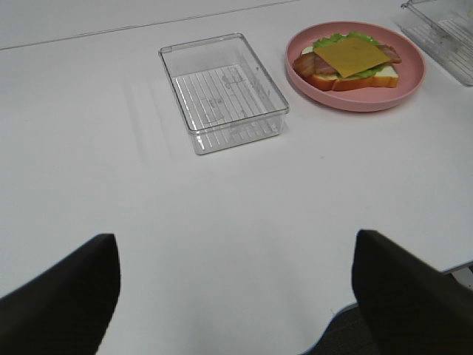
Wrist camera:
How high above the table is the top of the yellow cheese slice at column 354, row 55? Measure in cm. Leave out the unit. 4
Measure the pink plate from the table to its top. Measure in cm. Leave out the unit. 3
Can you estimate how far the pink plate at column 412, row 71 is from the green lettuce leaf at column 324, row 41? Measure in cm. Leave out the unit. 14
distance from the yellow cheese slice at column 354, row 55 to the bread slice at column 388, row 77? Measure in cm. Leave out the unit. 6
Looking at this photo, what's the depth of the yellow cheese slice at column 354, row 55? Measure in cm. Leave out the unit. 56
